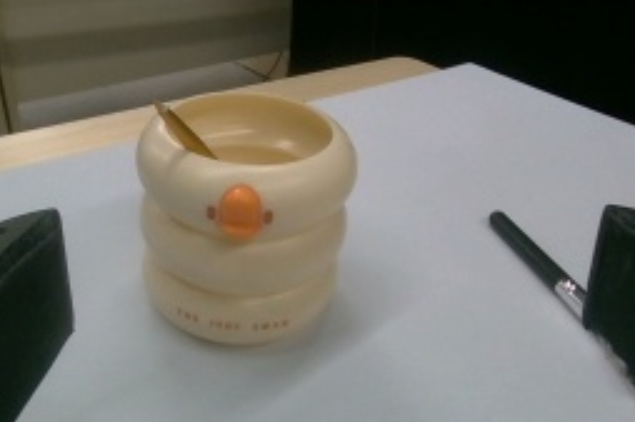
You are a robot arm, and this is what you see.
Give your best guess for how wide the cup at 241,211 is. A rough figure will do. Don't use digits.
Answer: Nine centimetres
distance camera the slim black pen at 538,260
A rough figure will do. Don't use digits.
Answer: Thirty-three centimetres
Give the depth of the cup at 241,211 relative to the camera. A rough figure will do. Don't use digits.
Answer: Twenty-one centimetres
